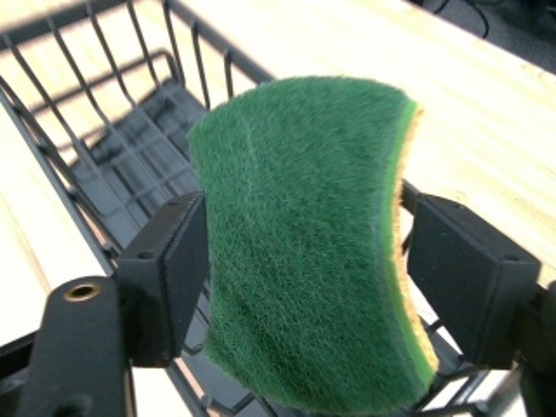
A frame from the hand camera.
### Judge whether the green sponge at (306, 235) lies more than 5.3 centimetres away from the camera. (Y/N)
Y

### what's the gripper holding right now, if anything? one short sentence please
it's holding a green scrubbing sponge between its jaws.

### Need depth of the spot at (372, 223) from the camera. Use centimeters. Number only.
9.7

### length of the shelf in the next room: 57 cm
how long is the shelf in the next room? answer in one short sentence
the shelf in the next room is 57 cm long.

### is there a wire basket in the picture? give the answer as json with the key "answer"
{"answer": "yes"}

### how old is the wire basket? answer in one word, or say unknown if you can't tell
unknown

